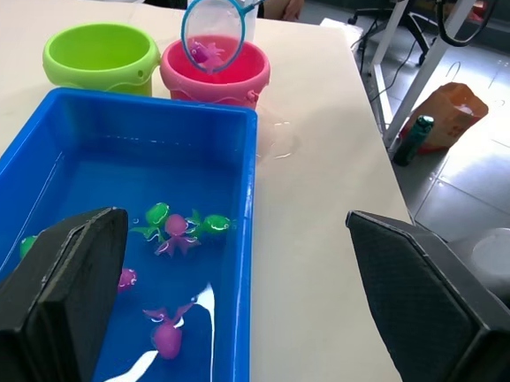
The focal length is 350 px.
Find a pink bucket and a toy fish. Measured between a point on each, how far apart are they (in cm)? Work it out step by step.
Pink bucket: at (238, 85), depth ≈ 34.2 cm
Toy fish: at (157, 215), depth ≈ 28.1 cm
Offset across the image ≈ 14.3 cm
Depth offset = 34.2 - 28.1 = 6.1 cm
Total distance = sqrt(offset across the image^2 + depth offset^2) = sqrt(14.3^2 + 6.1^2) = 15.5 cm
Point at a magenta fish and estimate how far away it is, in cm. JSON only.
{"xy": [167, 335], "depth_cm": 22.6}
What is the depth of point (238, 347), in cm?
18.5
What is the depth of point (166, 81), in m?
0.35
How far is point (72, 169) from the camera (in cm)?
33.3
